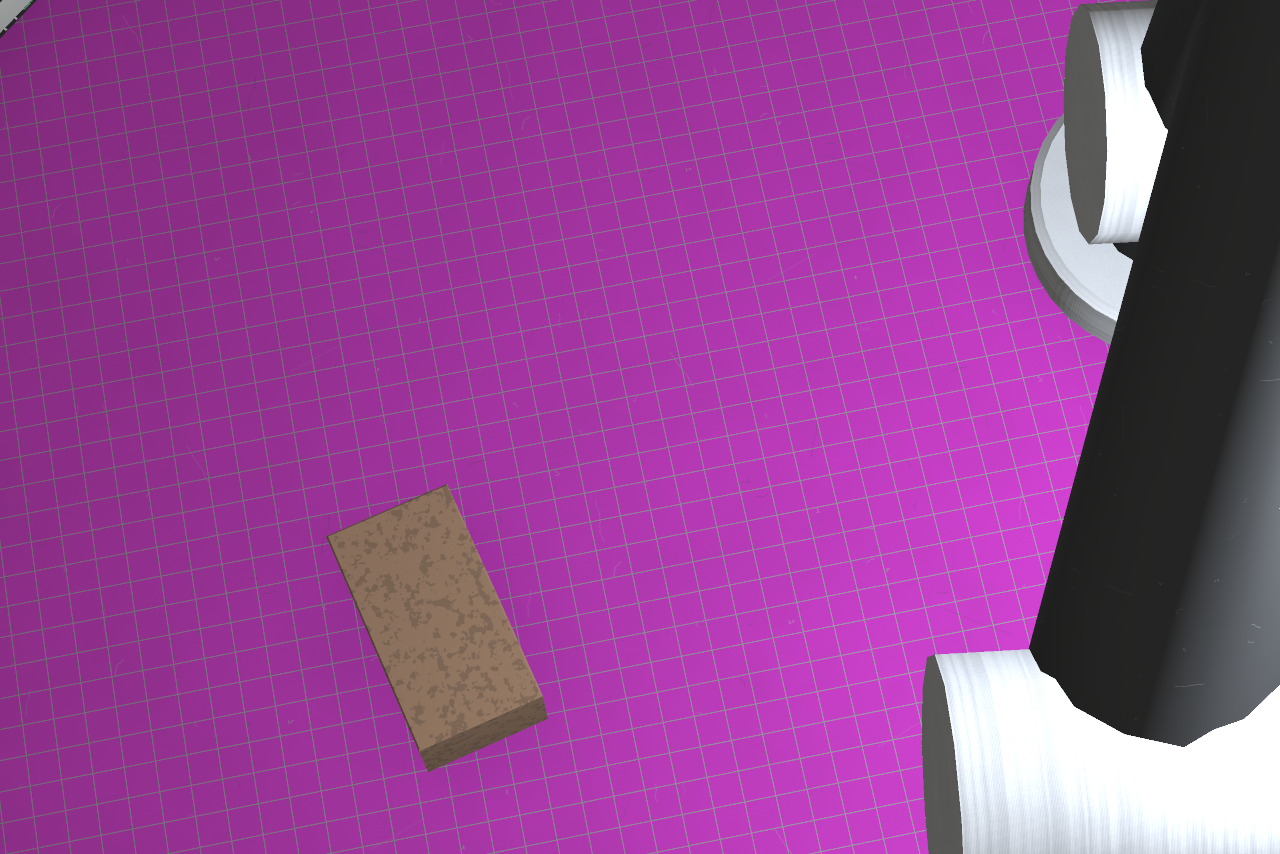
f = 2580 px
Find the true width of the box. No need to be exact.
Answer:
56mm
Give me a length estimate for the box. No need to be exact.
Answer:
110mm
